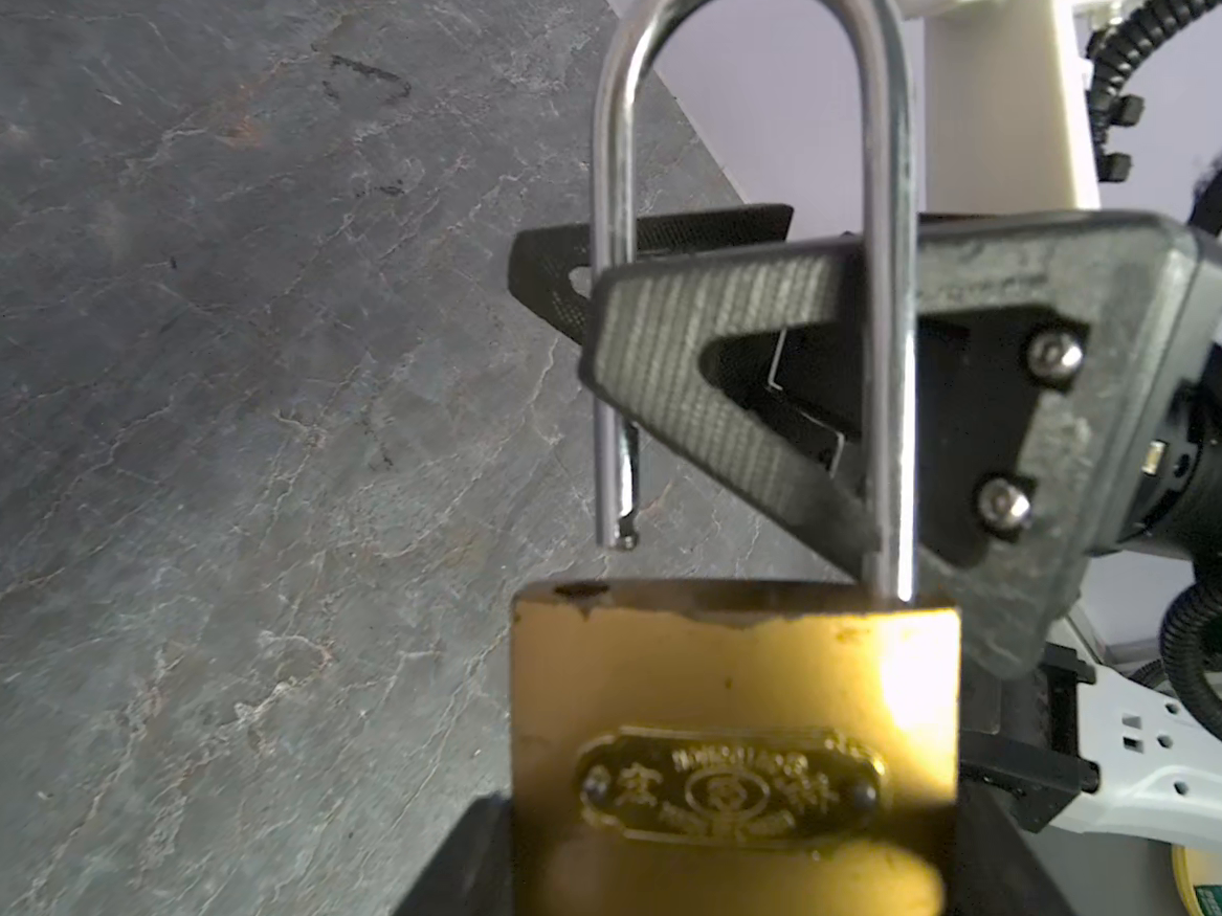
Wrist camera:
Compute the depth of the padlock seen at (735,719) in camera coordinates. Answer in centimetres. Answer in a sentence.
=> Seen from the camera, the padlock seen at (735,719) lies at a depth of 8 centimetres.
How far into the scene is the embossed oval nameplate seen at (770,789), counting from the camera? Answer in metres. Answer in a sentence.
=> Seen from the camera, the embossed oval nameplate seen at (770,789) lies at a depth of 0.08 metres.
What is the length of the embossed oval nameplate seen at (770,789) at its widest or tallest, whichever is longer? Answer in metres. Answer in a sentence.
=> Based on the photo, the length of the embossed oval nameplate seen at (770,789) is estimated at 0.04 metres.
